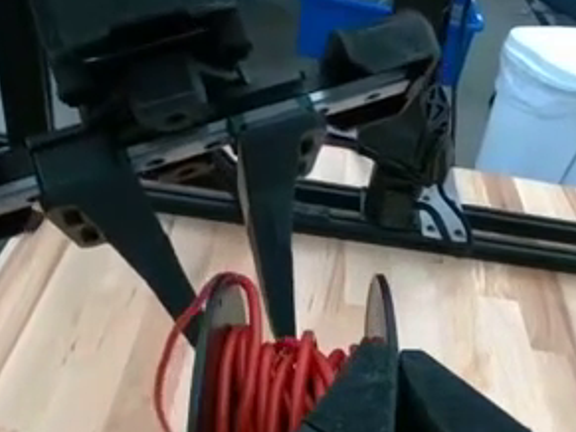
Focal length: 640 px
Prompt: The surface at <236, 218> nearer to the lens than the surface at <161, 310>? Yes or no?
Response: No.

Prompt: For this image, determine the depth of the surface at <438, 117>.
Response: Its depth is about 60.4 cm.

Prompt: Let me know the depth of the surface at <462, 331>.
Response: Estimated at 58.5 cm.

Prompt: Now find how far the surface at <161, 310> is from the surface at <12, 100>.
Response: Estimated: 23.5 cm.

